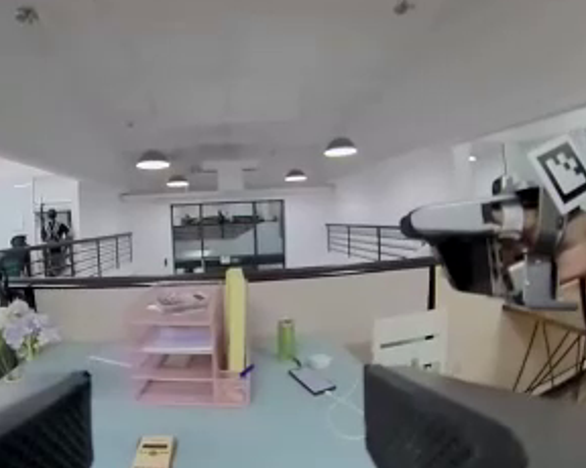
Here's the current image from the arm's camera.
Prompt: I need the actual distance from the spot at [489, 245] to the spot at [456, 176], not the on-screen one.
A: 8.27 meters
B: 5.26 meters
Response: B

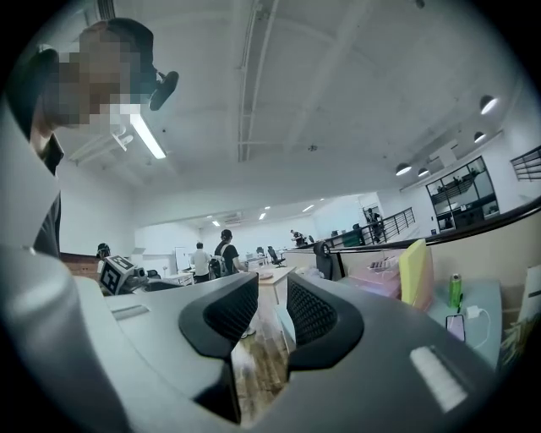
Prompt: I need the actual distance from the spot at [288, 97] to the spot at [340, 115], not the on-screen one.
A: 1.42 meters
B: 0.91 meters
Response: A

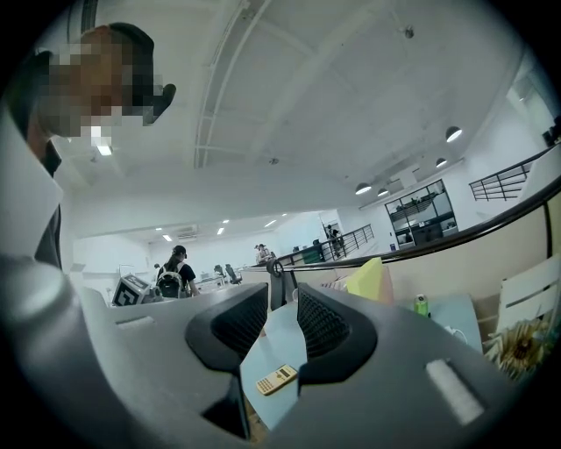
Prompt: I need the actual distance from the spot at [209, 203] to the spot at [280, 181], not the on-screen one.
A: 2.05 meters
B: 3.86 meters
C: 13.69 meters
D: 7.26 meters
Response: A

